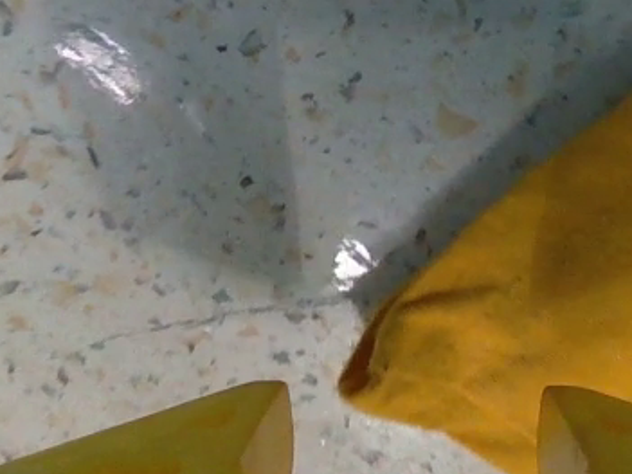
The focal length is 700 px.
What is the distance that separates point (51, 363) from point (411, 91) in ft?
0.242

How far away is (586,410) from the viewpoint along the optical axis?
80 millimetres

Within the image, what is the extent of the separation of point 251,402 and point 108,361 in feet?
0.136

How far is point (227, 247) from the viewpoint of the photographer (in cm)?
10.5

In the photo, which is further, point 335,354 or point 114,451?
point 335,354

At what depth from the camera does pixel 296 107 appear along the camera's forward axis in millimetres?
92

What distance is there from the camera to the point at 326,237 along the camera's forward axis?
0.102 meters

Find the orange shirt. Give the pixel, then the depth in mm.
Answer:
(422, 355), 106 mm

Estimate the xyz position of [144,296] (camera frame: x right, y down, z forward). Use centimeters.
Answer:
(-2.6, 0.9, 11.2)

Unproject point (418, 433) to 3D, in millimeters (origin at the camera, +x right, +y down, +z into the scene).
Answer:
(17, 33, 119)

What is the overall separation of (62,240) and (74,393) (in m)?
0.030

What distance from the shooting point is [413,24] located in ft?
0.277

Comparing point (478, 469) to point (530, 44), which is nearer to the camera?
point (530, 44)

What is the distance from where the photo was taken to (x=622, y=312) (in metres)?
0.101

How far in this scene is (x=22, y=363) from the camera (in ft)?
0.399

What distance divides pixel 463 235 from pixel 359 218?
0.049ft

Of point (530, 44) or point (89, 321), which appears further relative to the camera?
point (89, 321)

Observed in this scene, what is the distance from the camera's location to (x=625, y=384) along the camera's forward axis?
108 mm
